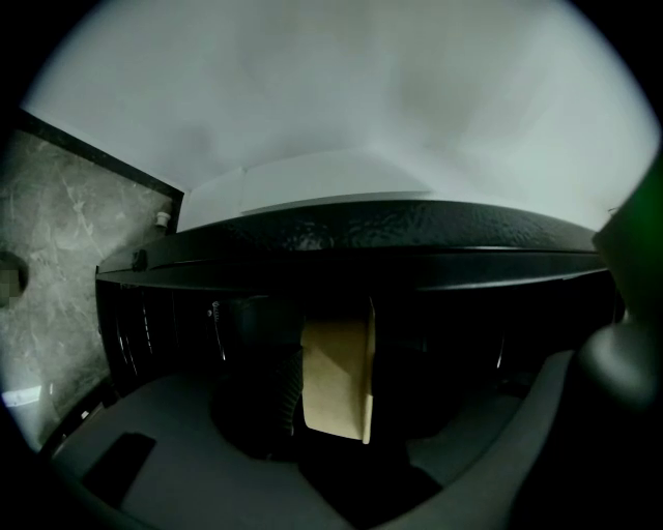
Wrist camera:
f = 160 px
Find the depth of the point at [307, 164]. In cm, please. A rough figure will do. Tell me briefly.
Approximately 38cm.

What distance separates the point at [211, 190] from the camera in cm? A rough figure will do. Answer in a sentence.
That's 41cm.

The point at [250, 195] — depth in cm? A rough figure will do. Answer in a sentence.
It's about 40cm away.

